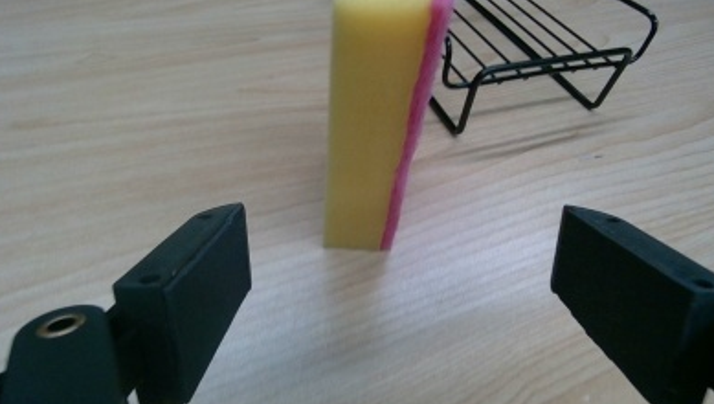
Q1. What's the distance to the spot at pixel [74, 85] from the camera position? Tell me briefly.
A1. Depth: 235 mm.

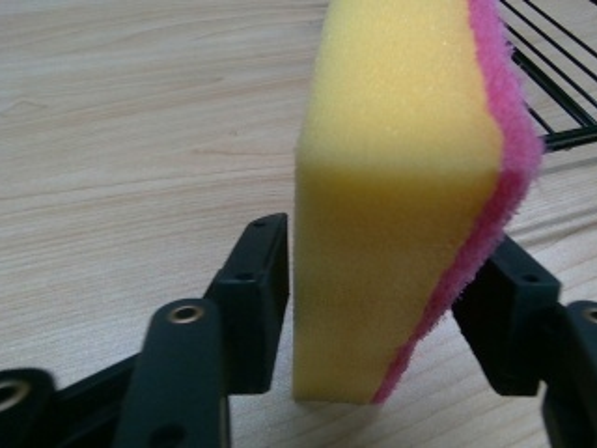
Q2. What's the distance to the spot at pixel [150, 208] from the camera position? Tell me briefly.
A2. Depth: 181 mm.

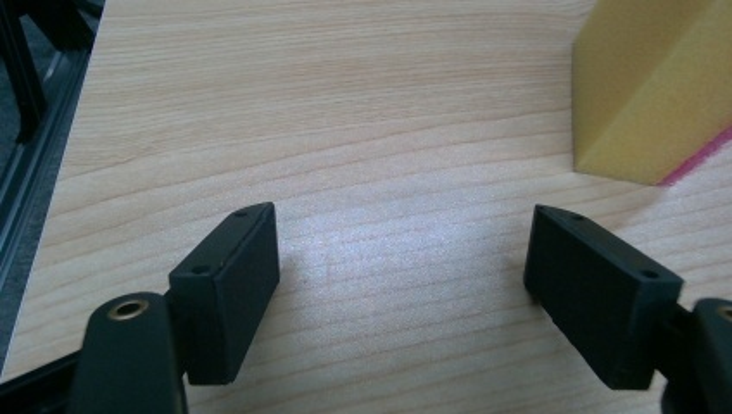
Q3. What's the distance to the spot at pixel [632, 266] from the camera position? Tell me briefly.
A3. Depth: 64 mm.

